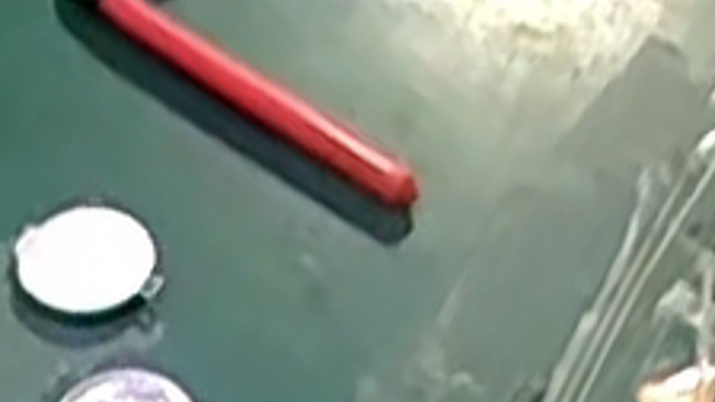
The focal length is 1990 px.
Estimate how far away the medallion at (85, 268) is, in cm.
43.8
